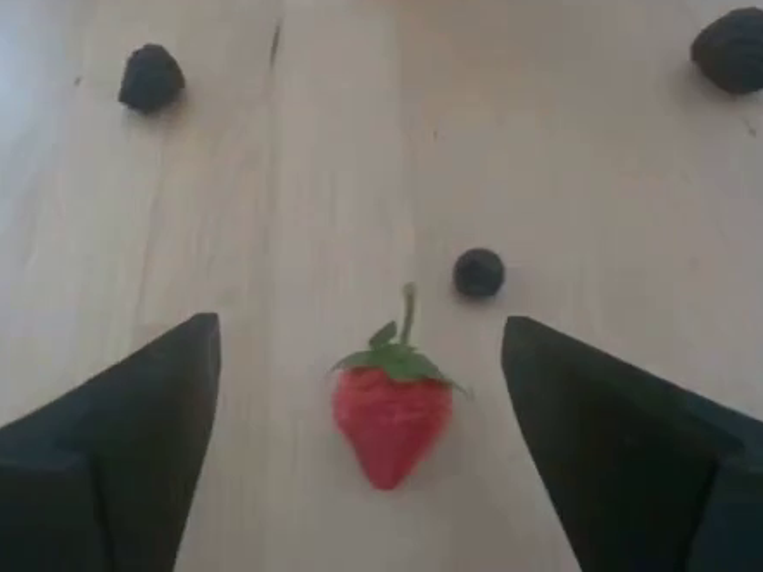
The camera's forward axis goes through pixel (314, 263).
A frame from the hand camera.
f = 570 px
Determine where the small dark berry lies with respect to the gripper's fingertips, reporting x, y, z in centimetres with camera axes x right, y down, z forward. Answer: (3.7, -1.5, 5.6)
